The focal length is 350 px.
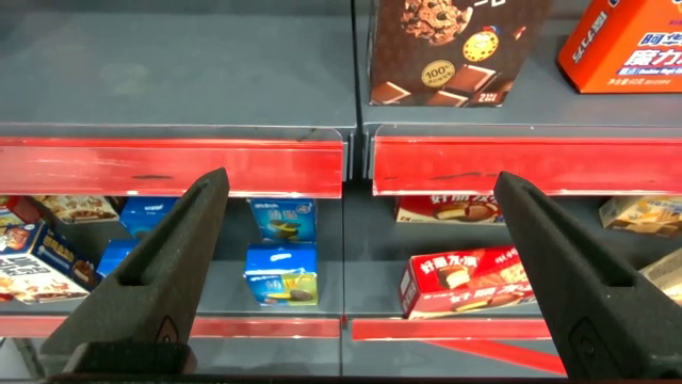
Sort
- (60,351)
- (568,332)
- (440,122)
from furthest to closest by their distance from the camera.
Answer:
1. (440,122)
2. (568,332)
3. (60,351)

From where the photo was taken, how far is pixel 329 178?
23.4 cm

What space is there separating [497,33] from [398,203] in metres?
0.456

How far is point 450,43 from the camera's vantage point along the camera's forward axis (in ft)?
0.635

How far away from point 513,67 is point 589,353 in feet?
0.576

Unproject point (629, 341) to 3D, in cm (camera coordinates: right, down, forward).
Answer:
(5.6, 2.9, 6.7)

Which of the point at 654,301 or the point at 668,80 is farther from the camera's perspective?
the point at 668,80

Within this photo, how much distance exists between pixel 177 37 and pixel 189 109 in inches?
3.57

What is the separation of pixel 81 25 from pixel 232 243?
415mm

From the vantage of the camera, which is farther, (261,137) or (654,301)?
(261,137)

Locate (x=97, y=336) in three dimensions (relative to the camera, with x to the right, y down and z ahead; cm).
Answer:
(-4.5, 2.7, 6.4)

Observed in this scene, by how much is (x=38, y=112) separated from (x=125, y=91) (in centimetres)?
5.5

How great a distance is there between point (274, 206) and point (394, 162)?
1.151 feet

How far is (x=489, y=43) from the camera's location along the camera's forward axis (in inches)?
7.62

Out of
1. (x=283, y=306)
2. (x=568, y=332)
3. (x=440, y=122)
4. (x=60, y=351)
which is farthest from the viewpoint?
(x=283, y=306)

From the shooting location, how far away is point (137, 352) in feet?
0.201

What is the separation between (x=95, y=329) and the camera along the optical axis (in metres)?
0.066

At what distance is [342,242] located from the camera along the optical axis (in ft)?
2.095

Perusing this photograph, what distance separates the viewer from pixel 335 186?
0.236 meters

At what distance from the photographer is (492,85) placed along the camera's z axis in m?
0.217

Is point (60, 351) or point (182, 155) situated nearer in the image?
point (60, 351)

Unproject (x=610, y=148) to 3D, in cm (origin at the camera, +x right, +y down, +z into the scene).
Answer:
(17.4, -2.7, 22.1)

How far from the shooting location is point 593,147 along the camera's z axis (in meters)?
0.221
